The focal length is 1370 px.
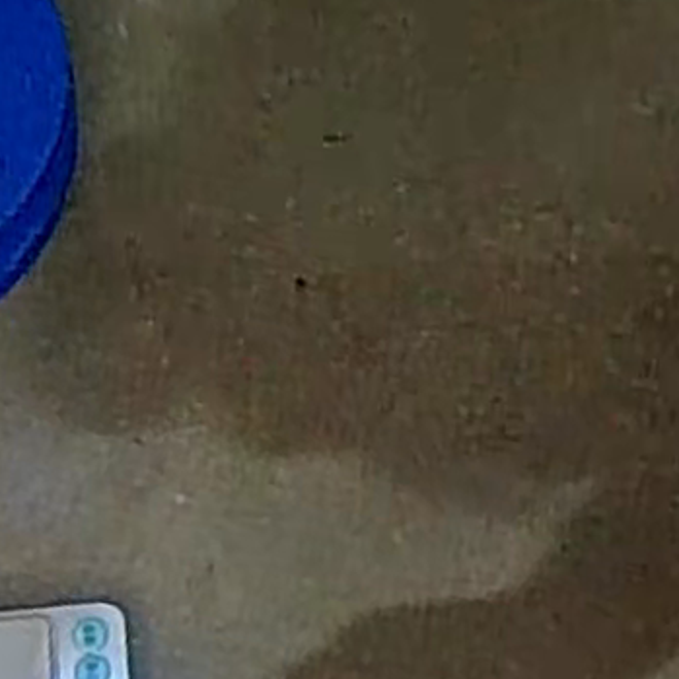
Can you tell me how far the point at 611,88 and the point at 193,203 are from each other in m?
0.17

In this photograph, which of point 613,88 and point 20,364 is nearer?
point 20,364

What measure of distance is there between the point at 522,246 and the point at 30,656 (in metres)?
0.23

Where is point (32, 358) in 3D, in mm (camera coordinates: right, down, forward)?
(-112, 7, 494)

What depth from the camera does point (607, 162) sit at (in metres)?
0.54

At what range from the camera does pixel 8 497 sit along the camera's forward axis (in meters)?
0.47

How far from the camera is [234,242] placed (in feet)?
1.70

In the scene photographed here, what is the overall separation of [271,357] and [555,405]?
0.10 meters

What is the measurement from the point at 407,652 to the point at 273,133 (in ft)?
0.67

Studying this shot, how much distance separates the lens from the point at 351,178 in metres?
0.53

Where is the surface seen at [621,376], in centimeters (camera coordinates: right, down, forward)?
(10.1, 1.4, 50.6)

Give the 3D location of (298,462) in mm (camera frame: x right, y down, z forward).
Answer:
(-15, 44, 489)

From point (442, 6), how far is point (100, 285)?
17.8 centimetres

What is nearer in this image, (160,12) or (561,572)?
(561,572)

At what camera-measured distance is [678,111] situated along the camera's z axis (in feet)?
1.81

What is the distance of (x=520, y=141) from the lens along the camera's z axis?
543 millimetres

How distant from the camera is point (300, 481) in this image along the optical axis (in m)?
0.49

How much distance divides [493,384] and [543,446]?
29 millimetres

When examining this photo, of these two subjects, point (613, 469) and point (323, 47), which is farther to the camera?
point (323, 47)

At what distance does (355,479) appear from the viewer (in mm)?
487

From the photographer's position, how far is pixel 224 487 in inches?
19.05
